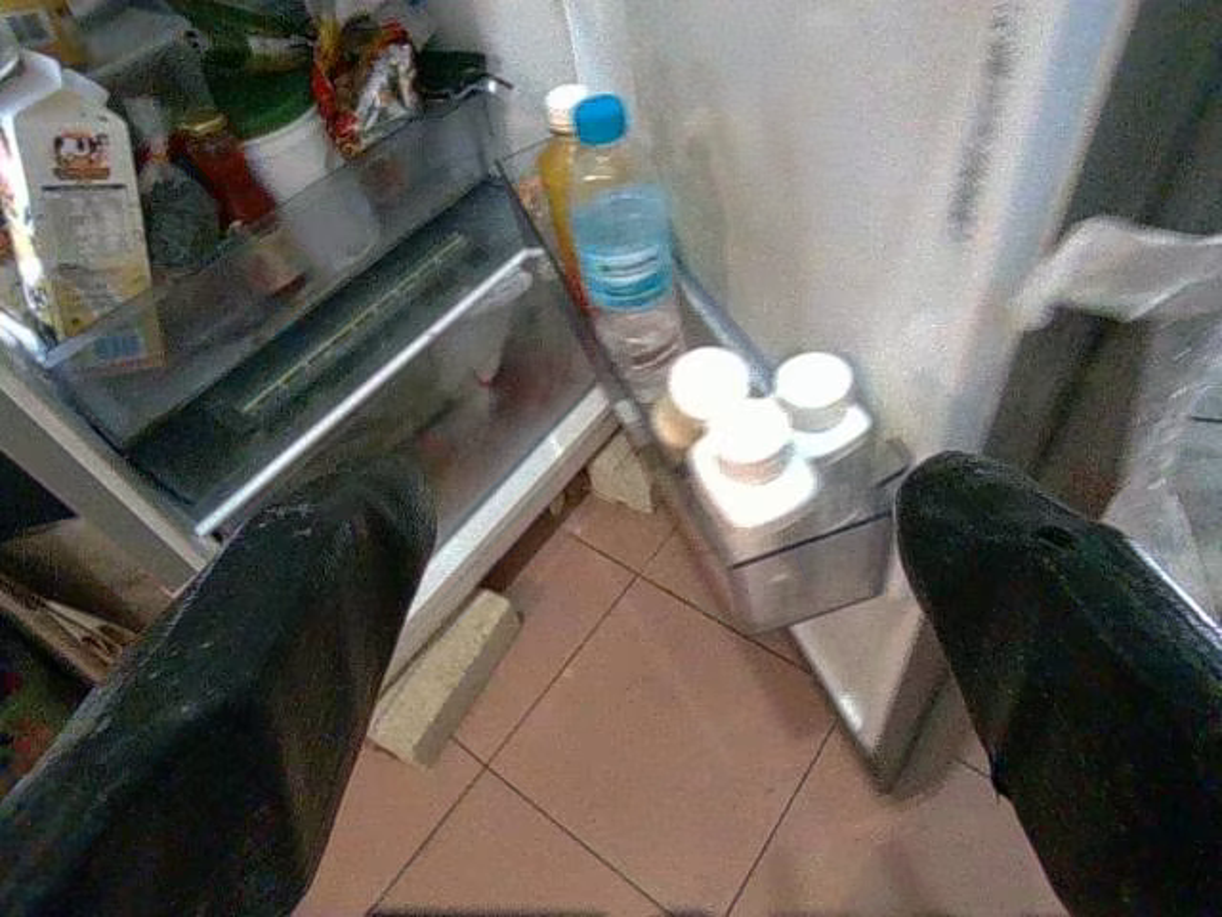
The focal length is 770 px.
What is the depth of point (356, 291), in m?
0.737
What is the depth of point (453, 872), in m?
0.770
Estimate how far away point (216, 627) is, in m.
0.061
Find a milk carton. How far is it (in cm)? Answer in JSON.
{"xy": [77, 201], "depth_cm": 53.2}
